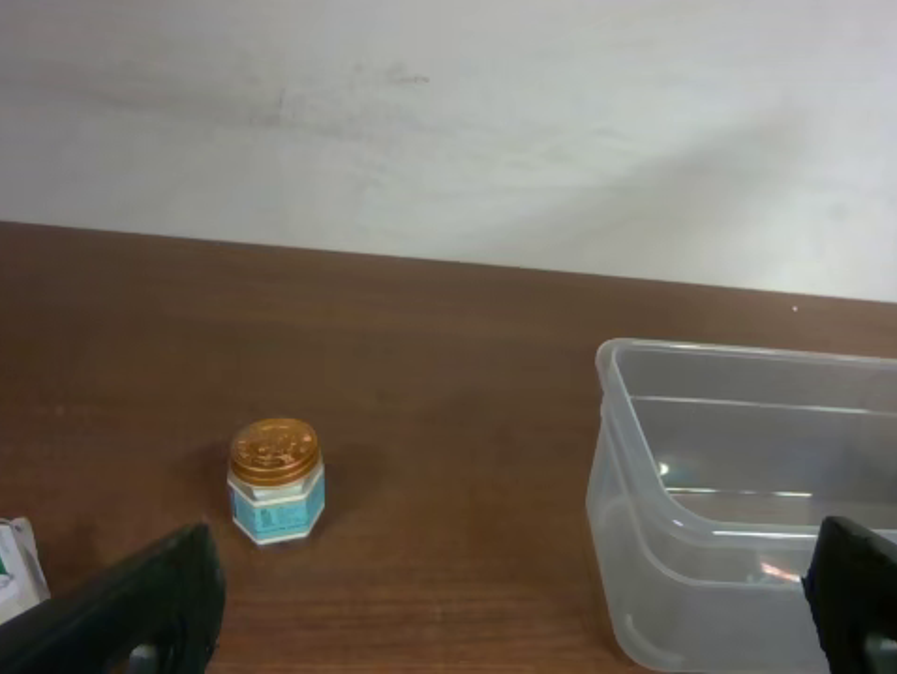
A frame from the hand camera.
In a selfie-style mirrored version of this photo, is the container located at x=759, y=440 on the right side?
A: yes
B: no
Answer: B
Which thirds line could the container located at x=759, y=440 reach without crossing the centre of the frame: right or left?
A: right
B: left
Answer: A
